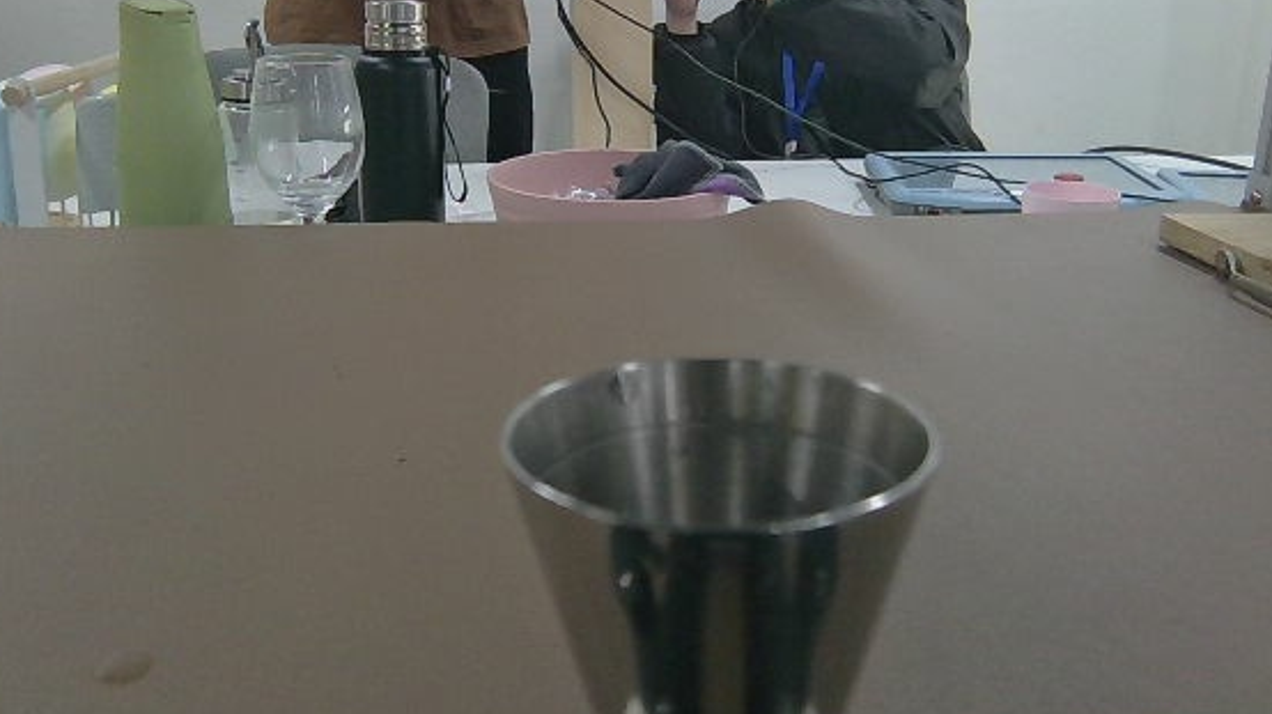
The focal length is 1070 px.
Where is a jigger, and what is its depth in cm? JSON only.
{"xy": [715, 506], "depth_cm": 14.0}
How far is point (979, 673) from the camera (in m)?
0.263
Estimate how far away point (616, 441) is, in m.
0.137
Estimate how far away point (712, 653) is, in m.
0.118
